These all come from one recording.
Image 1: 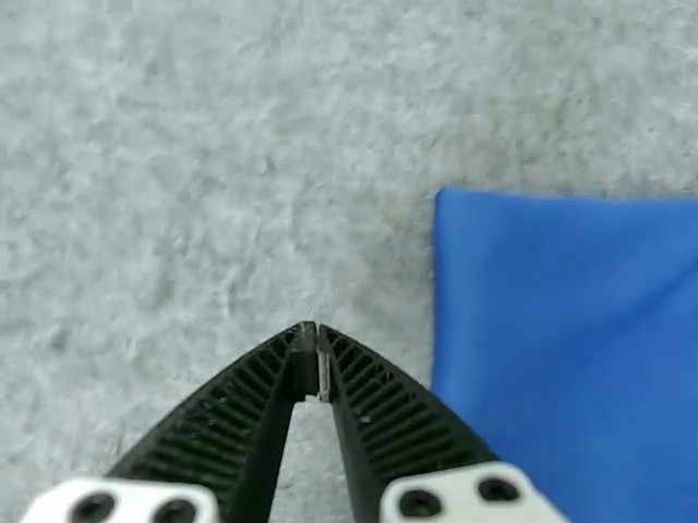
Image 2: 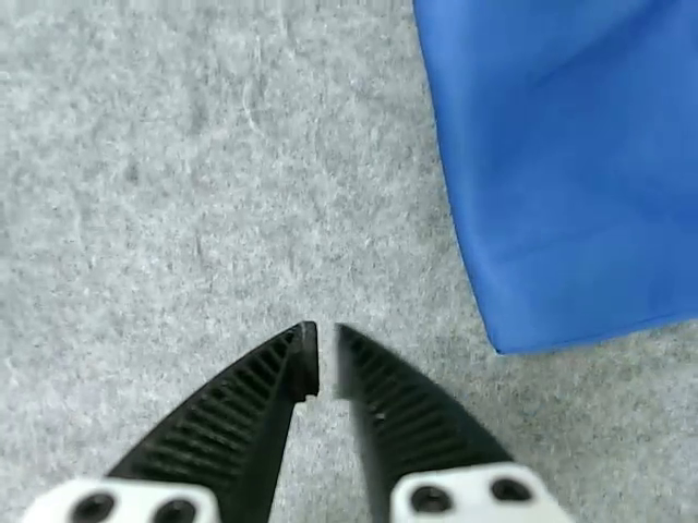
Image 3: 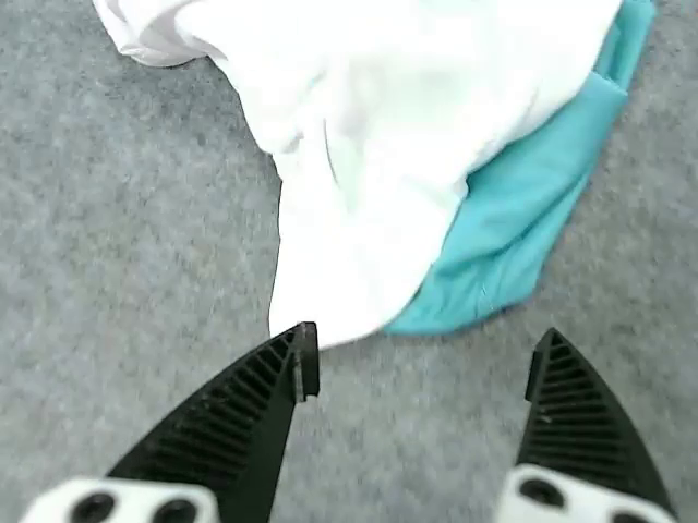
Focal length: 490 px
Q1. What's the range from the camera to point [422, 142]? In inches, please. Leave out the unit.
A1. 8.4

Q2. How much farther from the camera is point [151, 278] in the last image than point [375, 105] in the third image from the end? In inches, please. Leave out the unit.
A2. 2.1

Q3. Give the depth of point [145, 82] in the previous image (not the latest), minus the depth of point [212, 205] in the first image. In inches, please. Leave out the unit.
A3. 1.2

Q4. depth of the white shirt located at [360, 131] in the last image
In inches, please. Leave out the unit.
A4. 8.4

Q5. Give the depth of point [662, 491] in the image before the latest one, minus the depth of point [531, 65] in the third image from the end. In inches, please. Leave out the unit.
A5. 1.7

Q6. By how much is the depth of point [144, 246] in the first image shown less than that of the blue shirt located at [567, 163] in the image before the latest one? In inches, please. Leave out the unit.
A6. 1.1

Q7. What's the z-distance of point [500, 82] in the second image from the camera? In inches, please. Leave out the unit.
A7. 7.7

